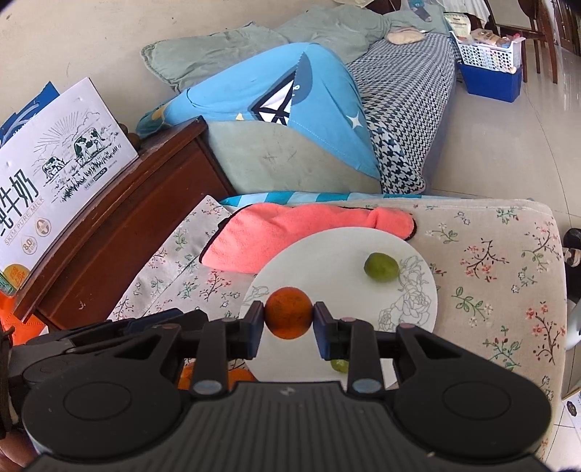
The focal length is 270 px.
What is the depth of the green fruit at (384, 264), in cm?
26.1
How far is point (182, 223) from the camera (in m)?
0.475
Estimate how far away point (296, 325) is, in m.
0.134
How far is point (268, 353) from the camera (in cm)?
25.0
